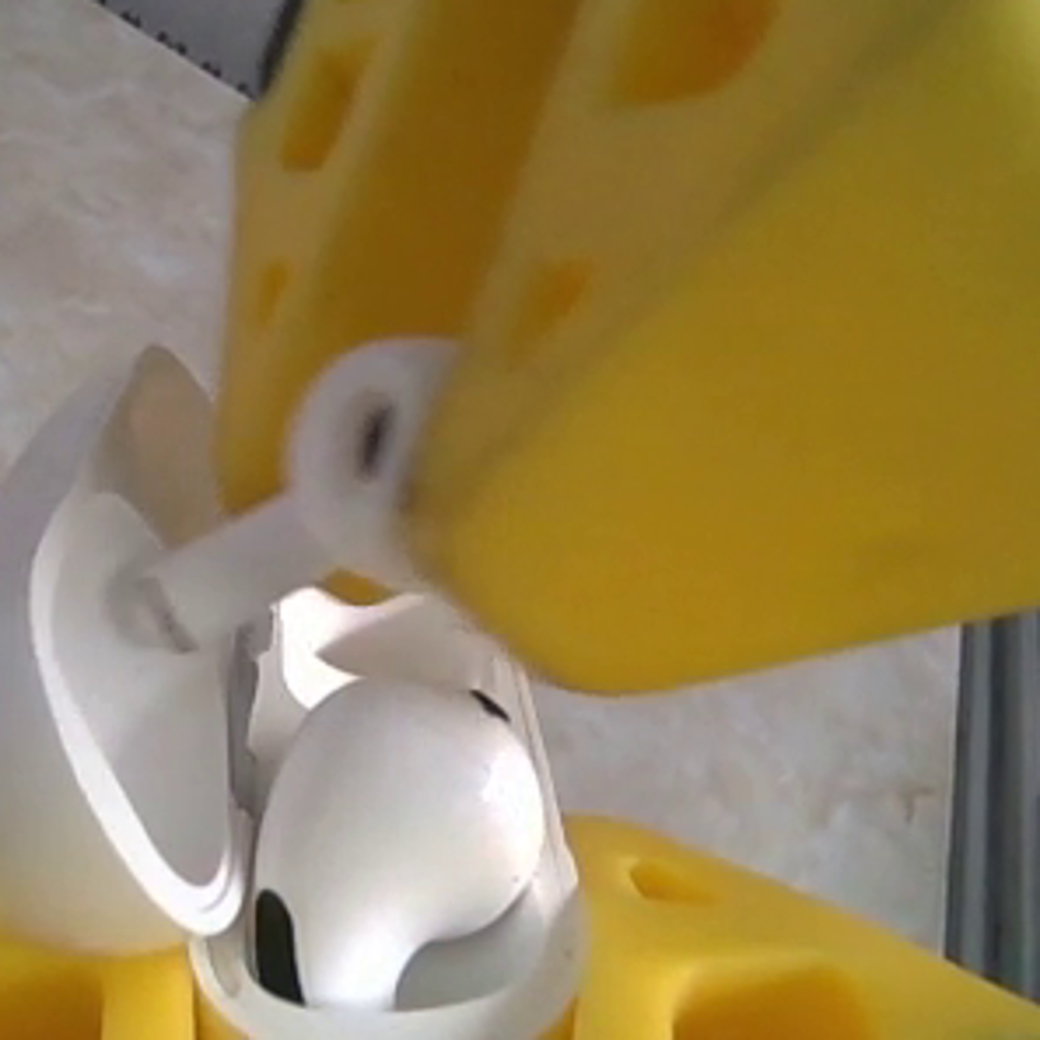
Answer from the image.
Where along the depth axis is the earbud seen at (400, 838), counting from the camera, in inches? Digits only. 2.8
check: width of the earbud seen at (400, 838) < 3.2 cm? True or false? True
